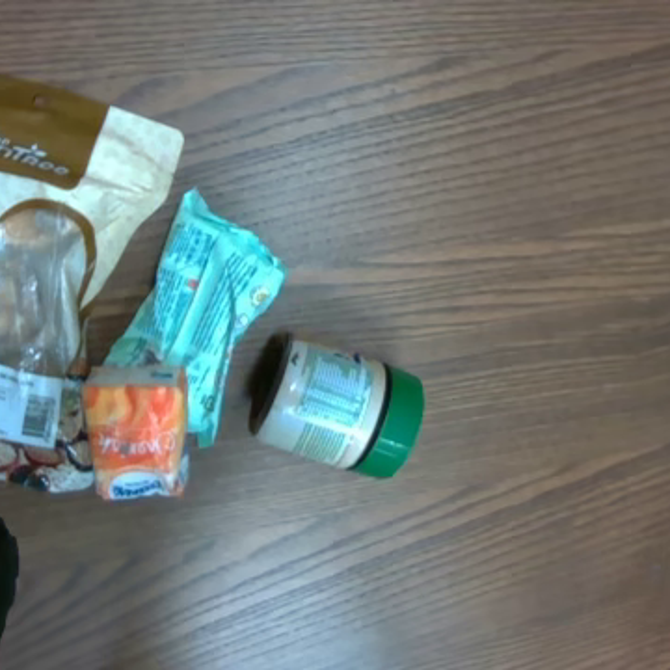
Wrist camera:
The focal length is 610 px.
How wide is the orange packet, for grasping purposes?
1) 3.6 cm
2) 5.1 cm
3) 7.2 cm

2) 5.1 cm

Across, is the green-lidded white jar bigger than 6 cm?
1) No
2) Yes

2) Yes

